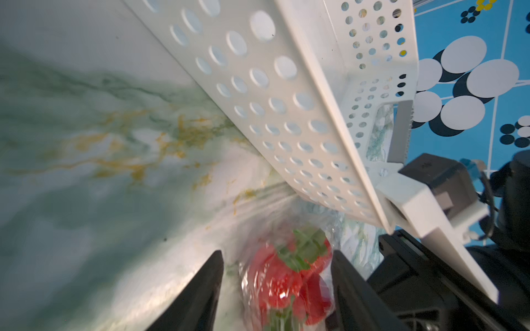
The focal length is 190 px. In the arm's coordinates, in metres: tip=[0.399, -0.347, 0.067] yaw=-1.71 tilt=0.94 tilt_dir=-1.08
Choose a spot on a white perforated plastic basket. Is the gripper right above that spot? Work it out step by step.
White perforated plastic basket: pixel (284, 60)
Spot straight below the gripper: (220, 236)
Gap right in the image ≈ -0.021 m (measured parallel to the ground, though from here the point appears right of the landing spot)
Gap up in the image ≈ 0.081 m
Image right, in the arm's axes = (cos(yaw), sin(yaw)) = (cos(-1.71), sin(-1.71)) = (-0.139, -0.990)
Image up, in the arm's axes = (-sin(yaw), cos(yaw)) = (0.990, -0.139)
Move = gap right · image right + gap up · image up = -0.021 · (-0.139, -0.990) + 0.081 · (0.990, -0.139) = (0.083, 0.010) m
Goal = tip + move = (0.399, -0.347) + (0.083, 0.010) = (0.482, -0.337) m
Distance to move = √(0.083² + 0.010²) = 0.084 m
Lined up (within 0.02 m)? 0.084 ≥ 0.02, so no
